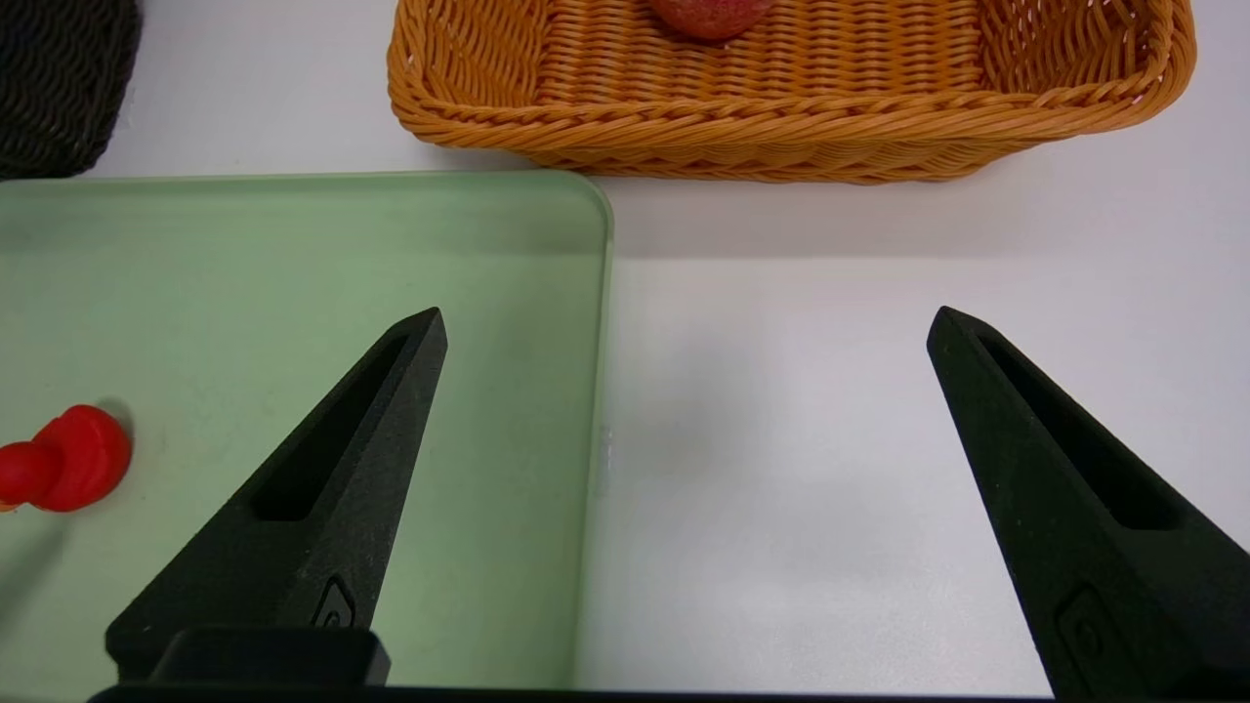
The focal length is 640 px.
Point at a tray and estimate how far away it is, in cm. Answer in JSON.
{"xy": [201, 294], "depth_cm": 33.7}
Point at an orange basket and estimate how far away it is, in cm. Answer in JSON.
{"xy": [540, 81], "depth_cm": 34.1}
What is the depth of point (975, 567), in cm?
25.5
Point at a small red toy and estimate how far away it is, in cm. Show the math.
Pixel: (62, 470)
Endpoints: (40, 430), (82, 506)
Size in pixels = √((82 − 40)² + (506 − 430)²) = 87 px
Actual size ≈ 4.0 cm
Depth = focal length × actual size / size in pixels = 640 × 4.0 / 87 = 29.4 cm
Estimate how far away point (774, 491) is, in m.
0.274
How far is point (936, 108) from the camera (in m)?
0.224
